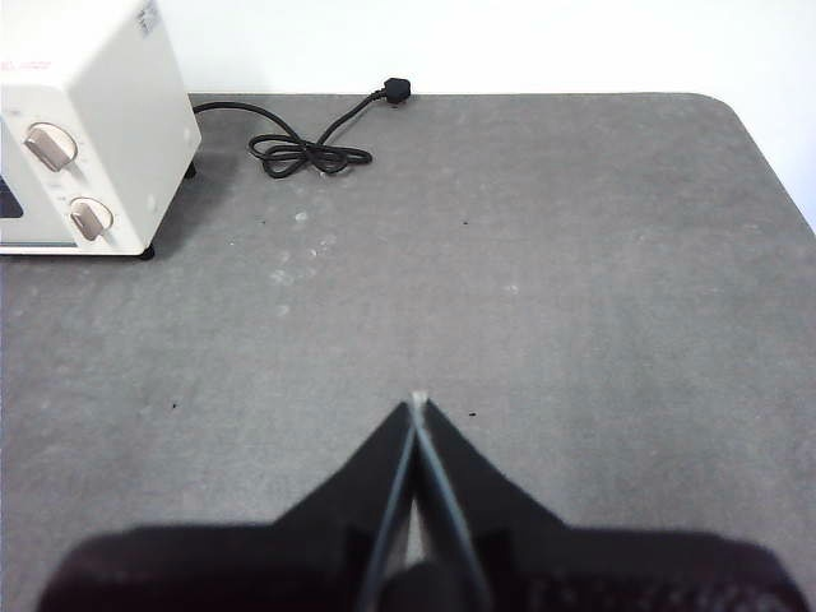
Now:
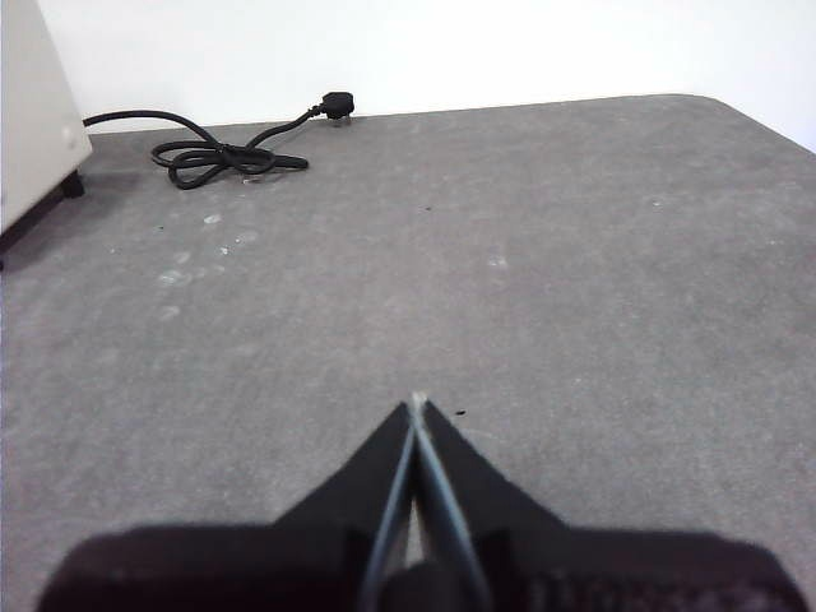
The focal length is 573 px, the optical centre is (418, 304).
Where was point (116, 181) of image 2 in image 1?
[218, 162]
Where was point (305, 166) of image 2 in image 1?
[369, 160]
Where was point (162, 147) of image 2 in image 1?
[255, 139]
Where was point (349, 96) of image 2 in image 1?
[407, 83]
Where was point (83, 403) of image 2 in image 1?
[240, 381]
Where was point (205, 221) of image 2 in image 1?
[296, 218]
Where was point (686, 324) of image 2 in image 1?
[630, 359]
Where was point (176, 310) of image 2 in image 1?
[287, 308]
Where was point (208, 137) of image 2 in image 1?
[291, 132]
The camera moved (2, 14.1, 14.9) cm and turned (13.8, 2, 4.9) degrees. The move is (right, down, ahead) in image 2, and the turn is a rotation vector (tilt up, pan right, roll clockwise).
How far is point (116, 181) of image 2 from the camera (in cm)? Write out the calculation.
In image 1: (218, 162)
Lens distortion: small
With the camera's turn undone = (218, 162) rotated by (-13.8, -2, -4.9) degrees = (195, 320)
Disparity in y = 320 - 181 = 139 px
Pixels from centre = 320 - 304 = 16 px
Depth = (focal length * move down - pixels from centre * move ahead) / disparity = (573 * 14.1 - 16 * 14.9) / 139 = (8079.3 - 238.4) / 139 = 7840.9 / 139 = 56.4 cm
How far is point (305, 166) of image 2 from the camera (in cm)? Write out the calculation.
In image 1: (369, 160)
Lens distortion: small
With the camera's turn undone = (369, 160) rotated by (-13.8, -2, -4.9) degrees = (344, 306)
Disparity in y = 306 - 166 = 140 px
Pixels from centre = 306 - 304 = 2 px
Depth = (focal length * move down - pixels from centre * move ahead) / disparity = (573 * 14.1 - 2 * 14.9) / 140 = (8079.3 - 29.8) / 140 = 8049.5 / 140 = 57.5 cm
